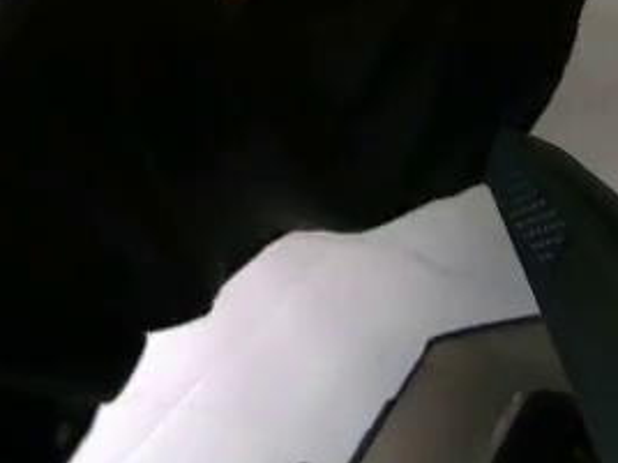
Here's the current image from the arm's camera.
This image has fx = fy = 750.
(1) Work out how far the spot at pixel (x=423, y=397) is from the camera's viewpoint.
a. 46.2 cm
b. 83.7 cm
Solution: b.
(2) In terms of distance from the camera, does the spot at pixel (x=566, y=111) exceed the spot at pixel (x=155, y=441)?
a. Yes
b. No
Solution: a.
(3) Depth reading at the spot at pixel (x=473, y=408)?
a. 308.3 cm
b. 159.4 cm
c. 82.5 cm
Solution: c.
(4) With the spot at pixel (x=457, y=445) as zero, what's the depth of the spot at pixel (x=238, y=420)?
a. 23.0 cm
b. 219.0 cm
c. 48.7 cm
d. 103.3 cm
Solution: a.
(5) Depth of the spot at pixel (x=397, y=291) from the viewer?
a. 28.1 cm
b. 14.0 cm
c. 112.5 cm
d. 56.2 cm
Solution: c.
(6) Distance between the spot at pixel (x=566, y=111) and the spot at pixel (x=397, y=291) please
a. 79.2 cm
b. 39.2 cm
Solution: b.
